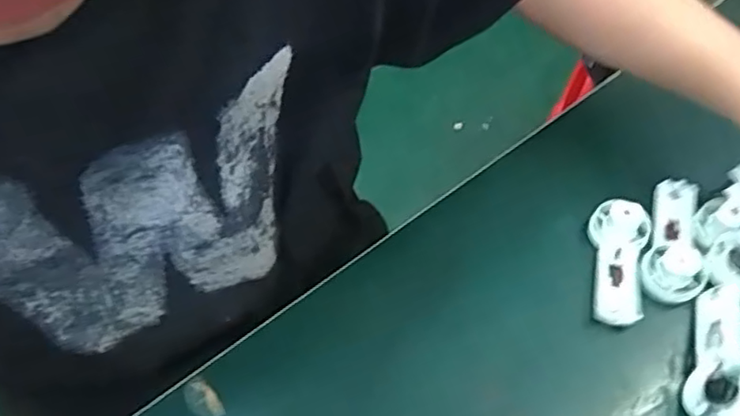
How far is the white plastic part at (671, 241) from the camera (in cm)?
41.6
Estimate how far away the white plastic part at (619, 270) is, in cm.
40.3
